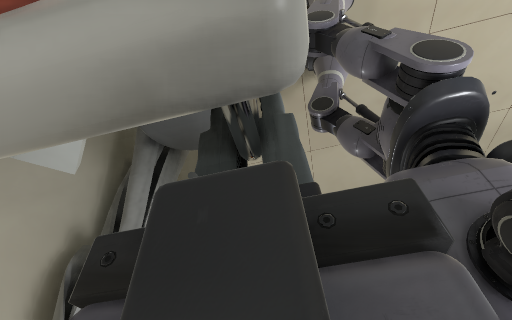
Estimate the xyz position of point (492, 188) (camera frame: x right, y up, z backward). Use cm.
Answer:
(31.3, -3.8, -35.4)

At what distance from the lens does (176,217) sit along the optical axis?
0.169 feet

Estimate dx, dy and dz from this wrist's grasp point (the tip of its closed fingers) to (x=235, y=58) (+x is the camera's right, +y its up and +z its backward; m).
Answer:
(-0.002, 0.001, 0.081)

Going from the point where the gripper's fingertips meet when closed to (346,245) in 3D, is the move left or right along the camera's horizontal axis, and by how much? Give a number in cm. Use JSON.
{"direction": "right", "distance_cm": 2.5}

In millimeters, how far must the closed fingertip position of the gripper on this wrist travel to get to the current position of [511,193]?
258

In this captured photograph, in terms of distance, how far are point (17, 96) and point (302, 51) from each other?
8.5 cm

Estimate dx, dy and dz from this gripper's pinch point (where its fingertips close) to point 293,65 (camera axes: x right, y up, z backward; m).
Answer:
(0.015, 0.001, 0.076)

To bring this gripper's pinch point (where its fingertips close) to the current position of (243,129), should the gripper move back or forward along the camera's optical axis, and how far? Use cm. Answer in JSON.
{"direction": "back", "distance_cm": 5.0}

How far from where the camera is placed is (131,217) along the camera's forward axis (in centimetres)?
72.4

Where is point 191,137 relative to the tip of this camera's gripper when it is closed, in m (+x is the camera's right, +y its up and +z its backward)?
(-0.213, 0.048, -0.740)

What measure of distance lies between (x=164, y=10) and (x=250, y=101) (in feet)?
0.282

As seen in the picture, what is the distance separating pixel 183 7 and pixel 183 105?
2.9 centimetres

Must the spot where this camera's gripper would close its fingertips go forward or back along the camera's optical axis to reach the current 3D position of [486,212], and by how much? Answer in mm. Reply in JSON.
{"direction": "forward", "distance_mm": 179}

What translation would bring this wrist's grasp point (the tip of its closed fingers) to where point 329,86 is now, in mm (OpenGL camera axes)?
(293, 262, -897)

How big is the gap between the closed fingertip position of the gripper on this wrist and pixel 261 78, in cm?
7.6

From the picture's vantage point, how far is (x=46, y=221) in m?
0.759

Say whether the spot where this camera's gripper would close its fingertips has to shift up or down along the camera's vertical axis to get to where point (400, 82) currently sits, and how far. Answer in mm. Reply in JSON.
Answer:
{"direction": "up", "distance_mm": 144}

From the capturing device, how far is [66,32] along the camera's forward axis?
70 mm

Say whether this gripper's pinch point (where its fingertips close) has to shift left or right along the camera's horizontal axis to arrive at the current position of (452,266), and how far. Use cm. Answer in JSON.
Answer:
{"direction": "right", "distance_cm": 4.4}

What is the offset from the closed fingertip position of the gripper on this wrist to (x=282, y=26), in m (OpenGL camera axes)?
(0.011, 0.008, 0.085)
